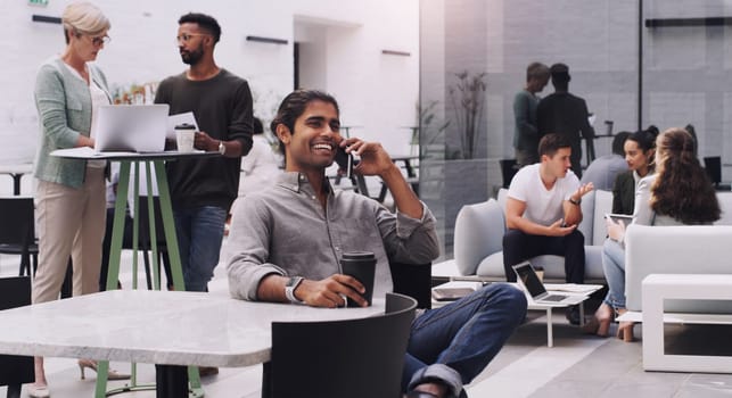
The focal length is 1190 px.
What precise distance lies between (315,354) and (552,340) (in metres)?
4.42

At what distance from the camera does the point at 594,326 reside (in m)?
6.66

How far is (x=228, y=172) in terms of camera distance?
5266 mm

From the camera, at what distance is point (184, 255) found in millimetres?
5258

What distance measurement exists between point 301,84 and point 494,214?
12396mm

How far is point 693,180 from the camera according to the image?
6359mm

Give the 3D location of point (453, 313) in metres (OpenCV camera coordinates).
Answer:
(0.24, 0.31, 3.20)

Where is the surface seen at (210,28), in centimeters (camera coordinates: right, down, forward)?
(-69, -76, 529)

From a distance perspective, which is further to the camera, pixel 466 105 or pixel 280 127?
pixel 466 105

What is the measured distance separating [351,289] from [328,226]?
1.83 feet

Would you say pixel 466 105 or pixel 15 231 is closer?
pixel 15 231

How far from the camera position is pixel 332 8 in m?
18.6

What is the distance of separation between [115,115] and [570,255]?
351 centimetres

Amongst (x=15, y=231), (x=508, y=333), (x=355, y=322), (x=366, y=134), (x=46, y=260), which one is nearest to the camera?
(x=355, y=322)

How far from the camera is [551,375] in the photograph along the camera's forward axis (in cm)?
553

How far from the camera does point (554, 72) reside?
8.75 m

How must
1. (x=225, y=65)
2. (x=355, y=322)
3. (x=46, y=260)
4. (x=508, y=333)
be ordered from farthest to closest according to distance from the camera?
(x=225, y=65) > (x=46, y=260) > (x=508, y=333) > (x=355, y=322)

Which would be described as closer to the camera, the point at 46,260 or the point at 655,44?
the point at 46,260

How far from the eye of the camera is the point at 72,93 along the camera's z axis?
496 centimetres

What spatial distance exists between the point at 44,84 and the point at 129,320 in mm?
2519

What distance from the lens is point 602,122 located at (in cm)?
866

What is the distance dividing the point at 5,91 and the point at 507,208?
6.54 m

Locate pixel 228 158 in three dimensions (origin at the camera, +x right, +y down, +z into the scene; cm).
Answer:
(-61, -18, 529)
